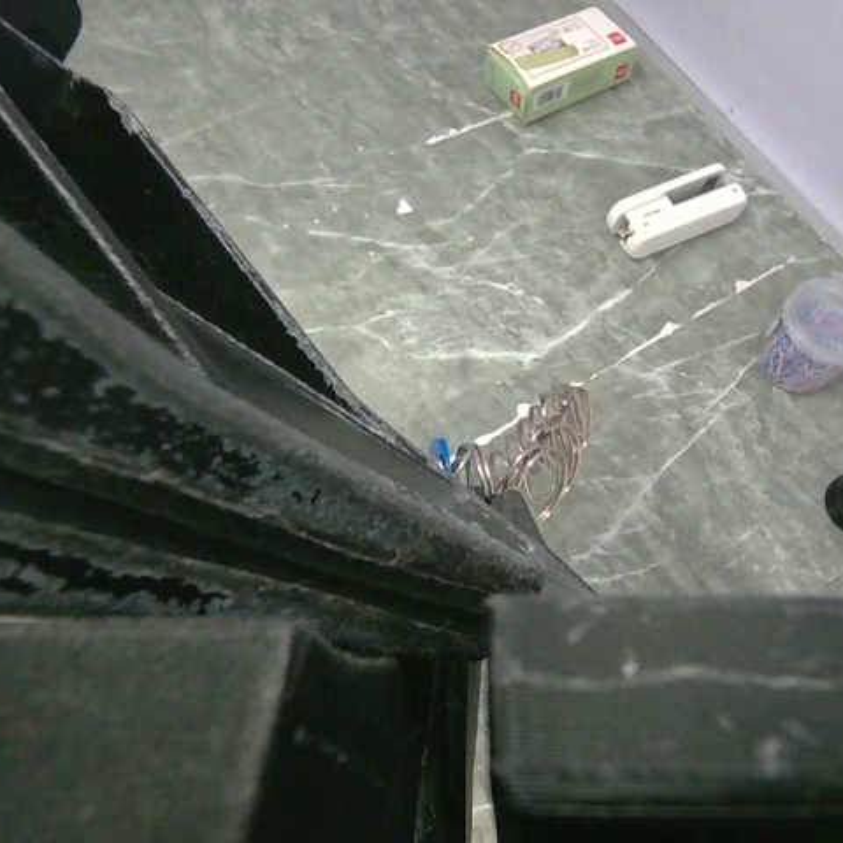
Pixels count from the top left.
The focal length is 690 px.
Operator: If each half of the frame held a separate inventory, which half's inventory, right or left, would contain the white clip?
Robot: right
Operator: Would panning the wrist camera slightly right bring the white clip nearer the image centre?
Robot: yes
